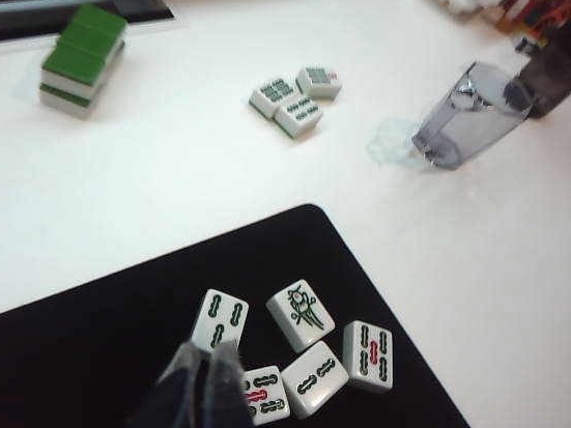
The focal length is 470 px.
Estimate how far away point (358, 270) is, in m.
0.424
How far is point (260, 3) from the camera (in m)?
0.640
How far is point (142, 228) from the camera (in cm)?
38.4
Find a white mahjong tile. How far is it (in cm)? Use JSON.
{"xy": [303, 318], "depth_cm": 35.3}
